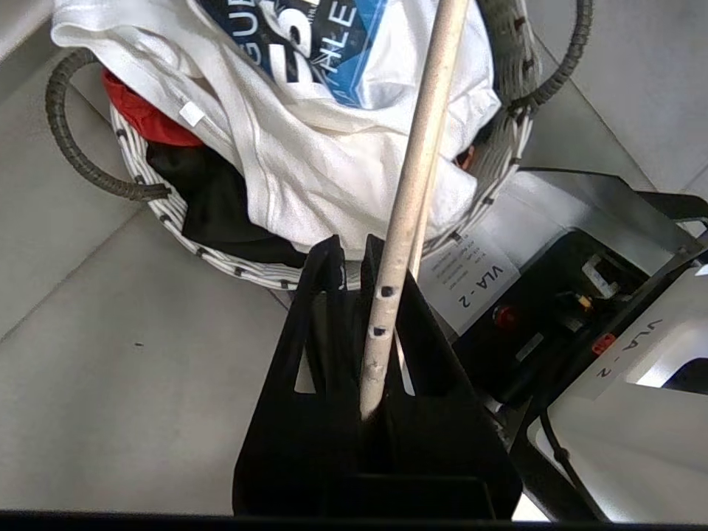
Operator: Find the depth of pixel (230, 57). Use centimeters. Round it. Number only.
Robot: 33
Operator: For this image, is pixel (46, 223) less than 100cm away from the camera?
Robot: Yes.
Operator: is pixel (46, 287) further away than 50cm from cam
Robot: Yes.
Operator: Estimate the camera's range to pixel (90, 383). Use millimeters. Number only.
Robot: 727
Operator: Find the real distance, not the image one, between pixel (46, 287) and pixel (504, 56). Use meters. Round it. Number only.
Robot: 0.70
